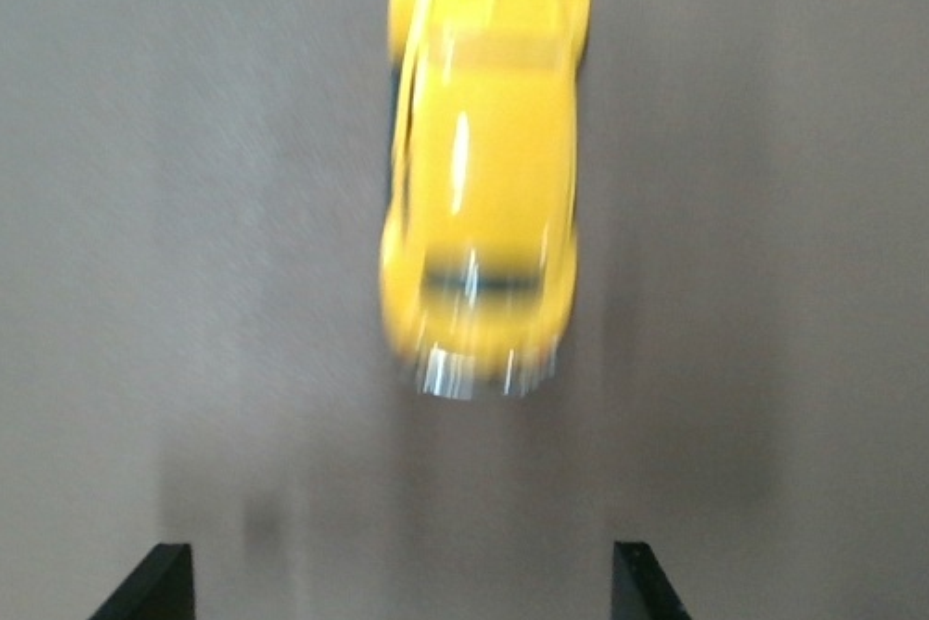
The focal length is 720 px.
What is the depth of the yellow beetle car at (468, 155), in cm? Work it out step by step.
Actual size: about 3.9 cm
Endpoints: (390, 151), (575, 161)
Apparent size = sqrt((575 - 390)^2 + (161 - 151)^2) = 185 px
Depth = focal length * actual size / apparent size = 720 * 3.9 / 185 = 15.2 cm
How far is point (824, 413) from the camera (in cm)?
18.8
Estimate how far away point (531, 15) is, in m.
0.147
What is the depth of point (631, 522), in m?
0.187
